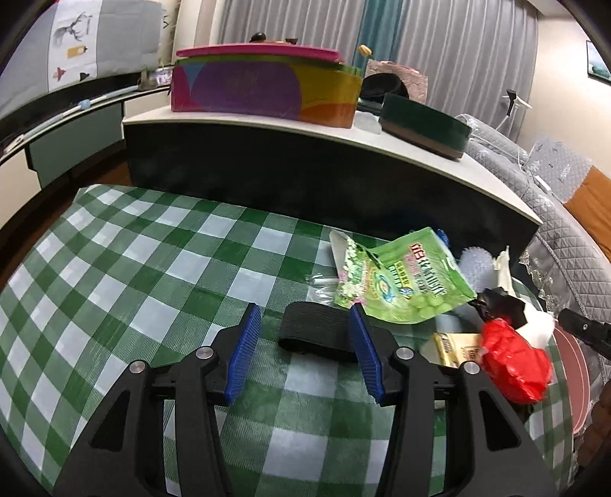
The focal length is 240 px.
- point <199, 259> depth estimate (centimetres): 19.1
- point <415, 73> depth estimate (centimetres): 53.2
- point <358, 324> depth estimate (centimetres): 10.1
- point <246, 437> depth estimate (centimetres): 9.8
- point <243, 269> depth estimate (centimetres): 19.3
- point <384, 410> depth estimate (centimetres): 12.0
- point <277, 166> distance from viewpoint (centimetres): 22.7
